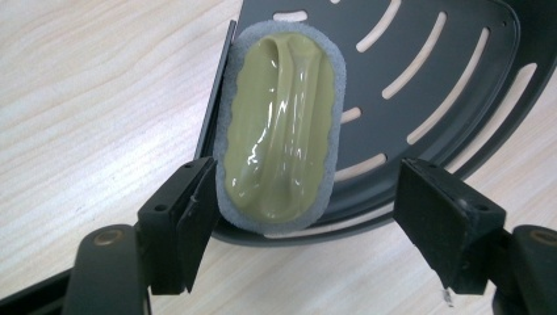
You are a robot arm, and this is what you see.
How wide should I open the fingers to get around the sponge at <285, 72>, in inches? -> ~3.1 in
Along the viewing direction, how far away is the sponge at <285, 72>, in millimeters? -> ~162 mm
